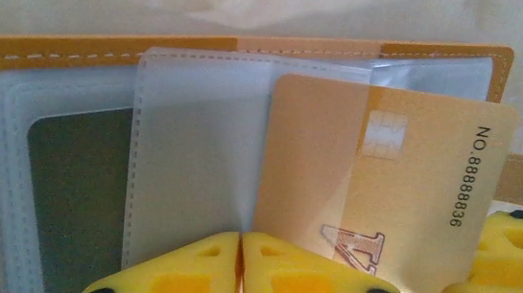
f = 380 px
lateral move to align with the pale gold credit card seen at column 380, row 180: Right: 3.3cm
